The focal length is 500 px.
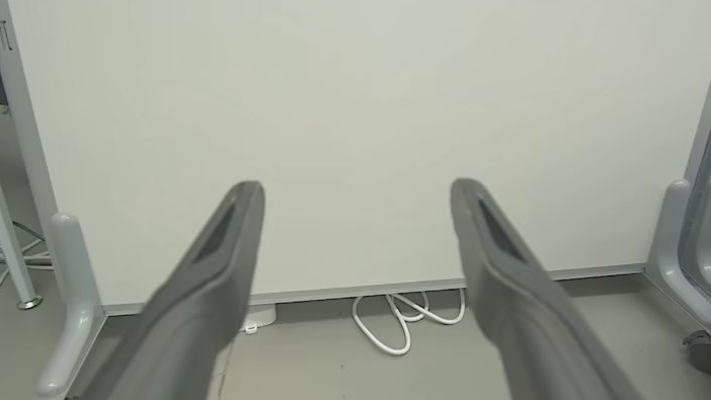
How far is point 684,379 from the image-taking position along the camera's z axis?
74.4 cm

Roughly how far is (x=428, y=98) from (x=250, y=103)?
247 mm

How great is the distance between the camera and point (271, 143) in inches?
27.45

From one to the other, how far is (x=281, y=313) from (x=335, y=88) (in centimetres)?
43.6

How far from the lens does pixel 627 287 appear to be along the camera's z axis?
936 mm

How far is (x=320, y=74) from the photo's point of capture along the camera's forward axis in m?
0.66

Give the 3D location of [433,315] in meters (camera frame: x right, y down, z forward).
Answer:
(0.139, 0.200, 0.880)

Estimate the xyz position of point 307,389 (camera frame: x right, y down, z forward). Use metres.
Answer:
(-0.069, 0.278, 0.754)

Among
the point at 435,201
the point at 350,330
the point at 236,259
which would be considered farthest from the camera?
the point at 350,330

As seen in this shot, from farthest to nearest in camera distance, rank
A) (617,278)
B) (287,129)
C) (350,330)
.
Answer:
1. (617,278)
2. (350,330)
3. (287,129)

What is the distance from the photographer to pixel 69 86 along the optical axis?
0.64m

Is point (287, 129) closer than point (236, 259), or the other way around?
point (236, 259)

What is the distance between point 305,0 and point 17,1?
34.7 cm

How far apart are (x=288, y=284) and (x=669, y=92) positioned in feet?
2.18

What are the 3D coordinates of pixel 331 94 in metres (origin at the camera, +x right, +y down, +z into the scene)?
(-0.032, -0.145, 0.672)

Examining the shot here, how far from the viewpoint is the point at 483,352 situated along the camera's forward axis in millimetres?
809

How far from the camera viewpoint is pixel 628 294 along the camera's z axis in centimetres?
91.5

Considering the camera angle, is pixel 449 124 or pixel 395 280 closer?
pixel 449 124

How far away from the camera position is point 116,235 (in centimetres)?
74.5

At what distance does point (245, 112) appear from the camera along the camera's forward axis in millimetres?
674

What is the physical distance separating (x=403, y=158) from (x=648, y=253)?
49.3 centimetres

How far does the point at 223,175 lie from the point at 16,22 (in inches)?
12.40

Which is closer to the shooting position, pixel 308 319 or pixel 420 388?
pixel 420 388
